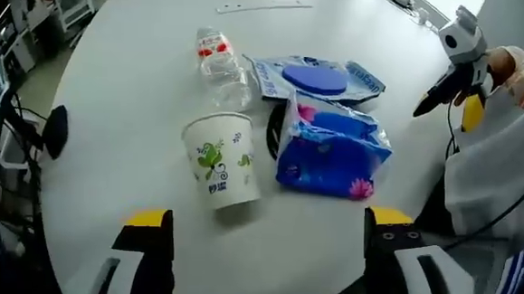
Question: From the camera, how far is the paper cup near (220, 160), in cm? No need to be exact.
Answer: 15 cm.

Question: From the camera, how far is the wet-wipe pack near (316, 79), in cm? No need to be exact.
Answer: 27 cm.

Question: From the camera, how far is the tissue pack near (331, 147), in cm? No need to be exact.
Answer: 19 cm.

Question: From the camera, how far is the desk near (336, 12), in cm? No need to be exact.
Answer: 51 cm.

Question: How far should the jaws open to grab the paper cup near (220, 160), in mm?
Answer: 58 mm.

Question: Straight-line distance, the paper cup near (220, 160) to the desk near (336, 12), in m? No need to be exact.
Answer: 0.60 m.

